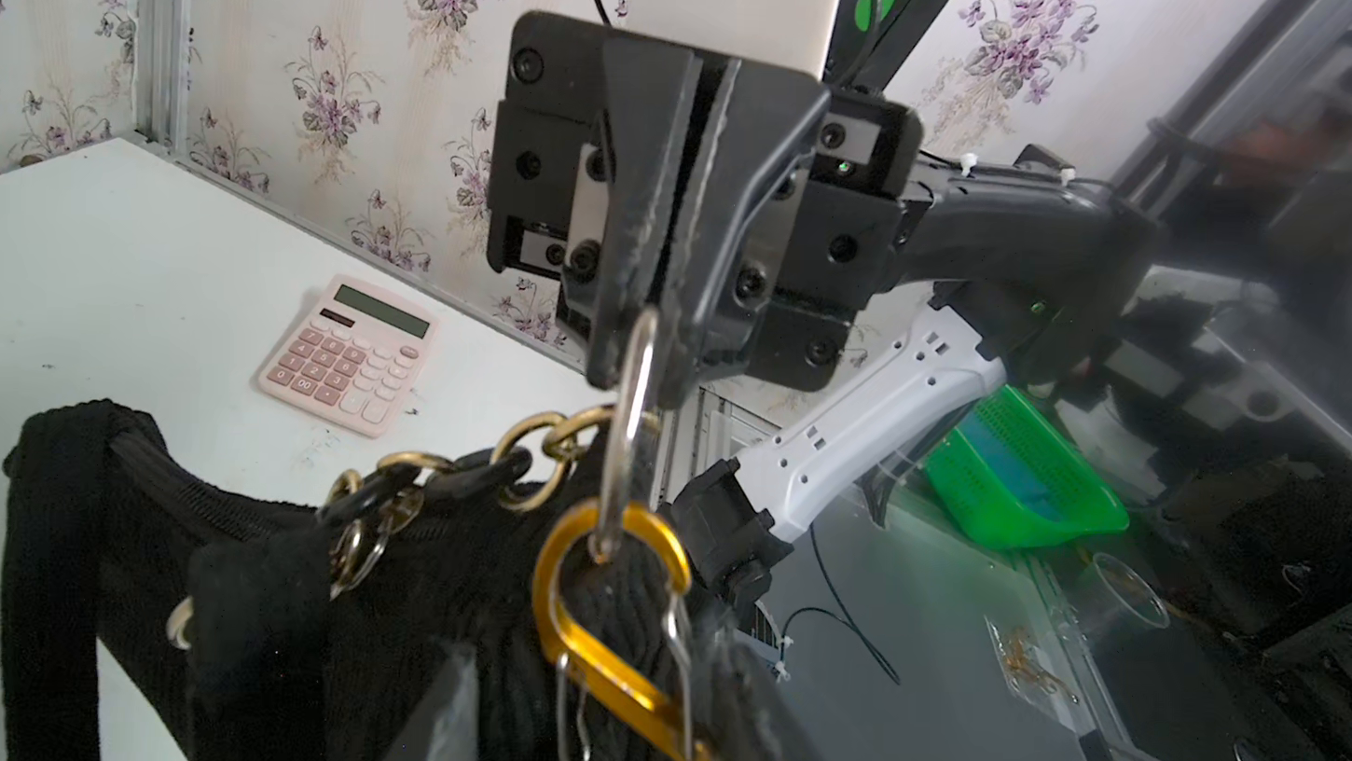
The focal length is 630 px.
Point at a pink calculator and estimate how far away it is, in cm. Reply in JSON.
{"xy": [347, 363], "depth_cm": 59.3}
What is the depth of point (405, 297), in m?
0.69
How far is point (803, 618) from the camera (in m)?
0.61
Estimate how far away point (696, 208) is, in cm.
9.7
